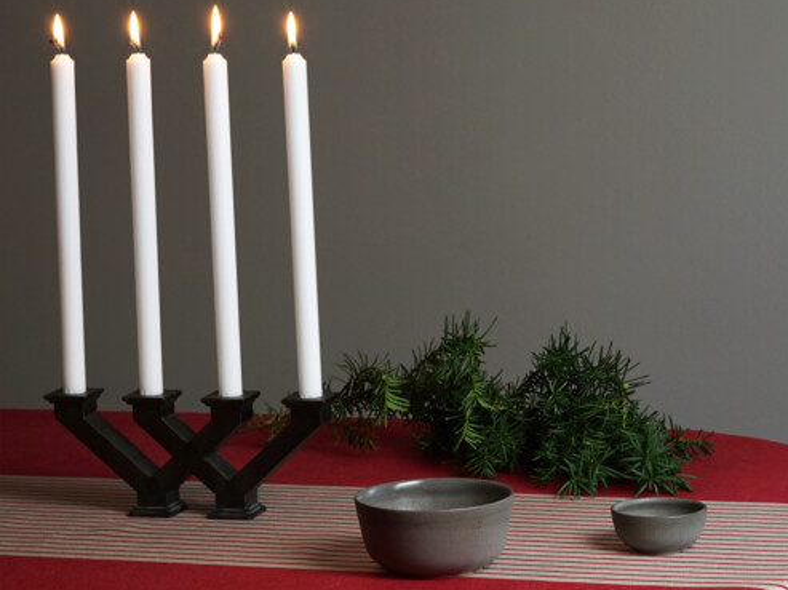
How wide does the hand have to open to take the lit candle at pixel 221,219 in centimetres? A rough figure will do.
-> 2 centimetres
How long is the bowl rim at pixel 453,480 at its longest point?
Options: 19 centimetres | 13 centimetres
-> 13 centimetres
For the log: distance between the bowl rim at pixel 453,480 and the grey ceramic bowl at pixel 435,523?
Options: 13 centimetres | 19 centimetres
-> 13 centimetres
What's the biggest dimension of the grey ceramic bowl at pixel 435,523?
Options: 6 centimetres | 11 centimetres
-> 11 centimetres
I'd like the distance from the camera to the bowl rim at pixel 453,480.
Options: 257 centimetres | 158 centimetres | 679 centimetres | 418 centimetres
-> 158 centimetres
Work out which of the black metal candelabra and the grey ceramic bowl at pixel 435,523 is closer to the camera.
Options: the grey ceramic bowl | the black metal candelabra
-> the grey ceramic bowl
